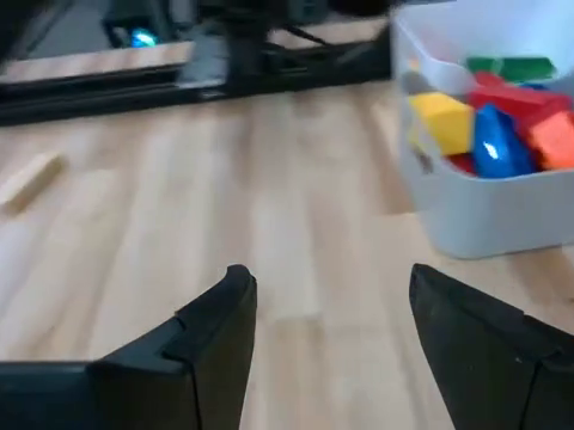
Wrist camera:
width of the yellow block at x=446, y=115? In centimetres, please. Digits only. 2.9
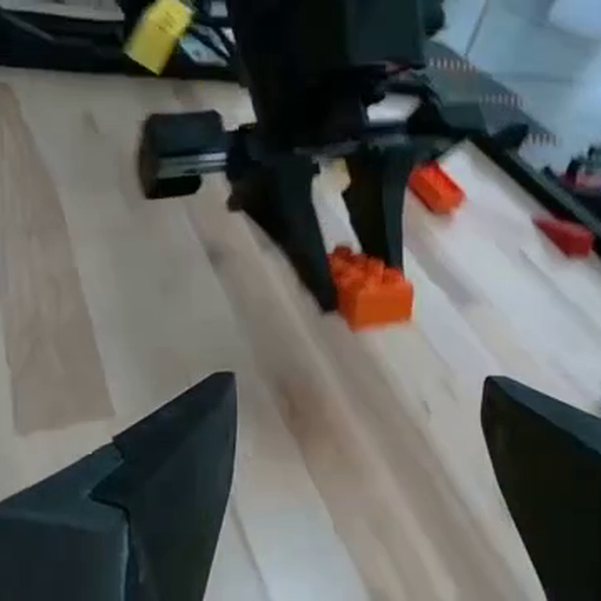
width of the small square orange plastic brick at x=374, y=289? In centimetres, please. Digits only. 3.2
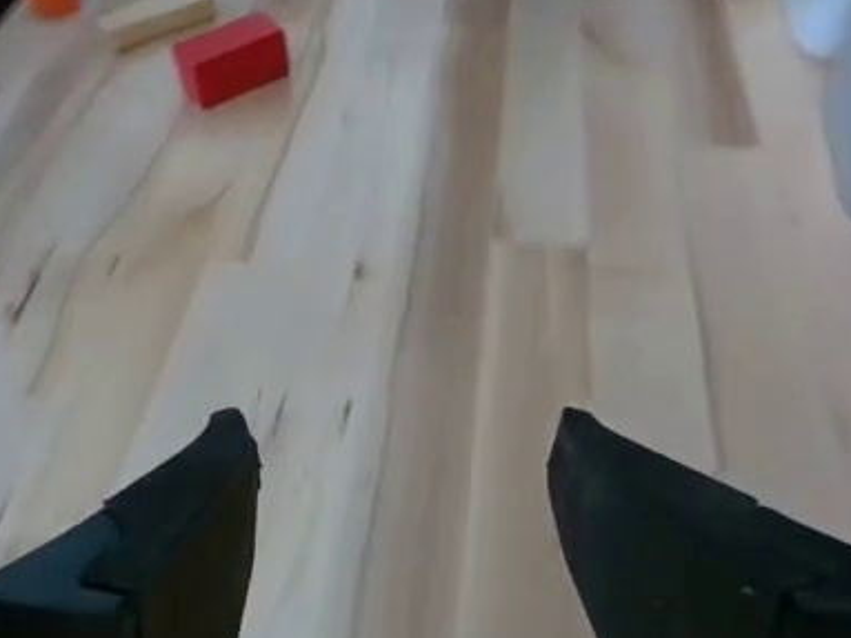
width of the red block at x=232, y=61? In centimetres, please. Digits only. 3.7
